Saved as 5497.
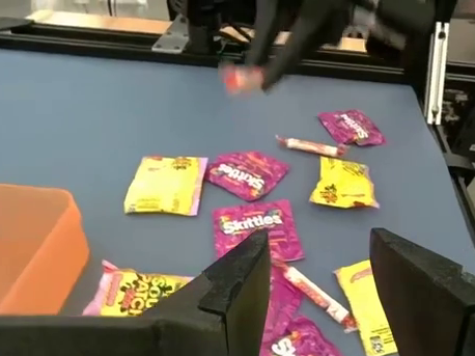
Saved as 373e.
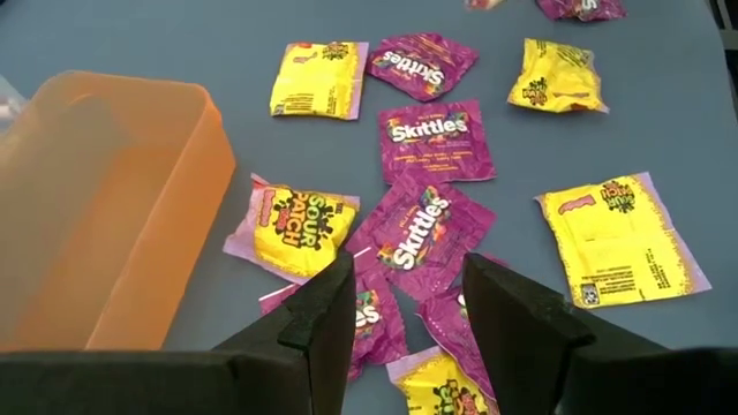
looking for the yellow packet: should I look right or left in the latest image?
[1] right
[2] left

1

